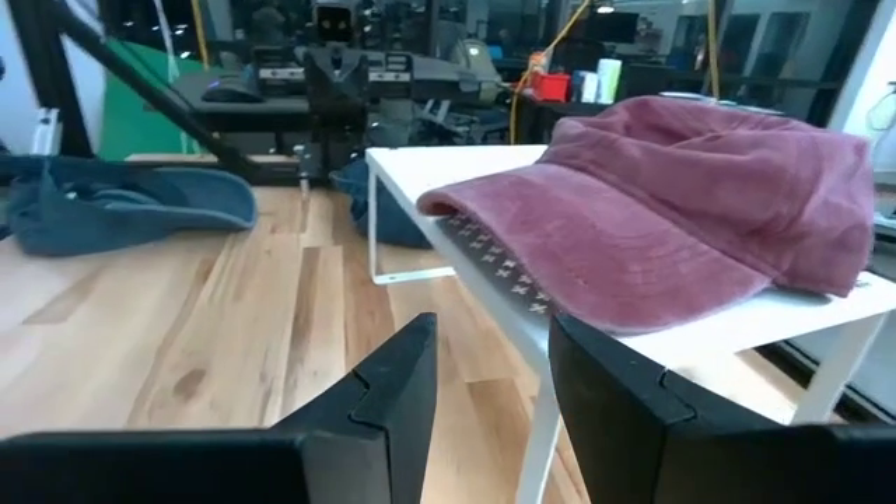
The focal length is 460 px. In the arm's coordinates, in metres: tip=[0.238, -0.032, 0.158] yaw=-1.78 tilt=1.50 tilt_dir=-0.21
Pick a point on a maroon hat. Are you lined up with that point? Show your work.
Maroon hat: at (686, 203)
Where the gripper would land if lowered vertically: below the image
Offset right in the image ≈ 0.094 m
Offset up in the image ≈ 0.104 m
Image right, in the arm's axes = (cos(yaw), sin(yaw)) = (cos(-1.78), sin(-1.78)) = (-0.208, -0.978)
Image up, in the arm's axes = (-sin(yaw), cos(yaw)) = (0.978, -0.208)
Move = offset right × image right + offset up × image up = 0.094 × (-0.208, -0.978) + 0.104 × (0.978, -0.208) = (0.082, -0.114) m
Goal = tip + move = (0.238, -0.032) + (0.082, -0.114) = (0.320, -0.146) m
Length of the move = √(0.082² + (-0.114)²) = 0.140 m
Lined up (within 0.02 m)? 0.140 ≥ 0.02, so no
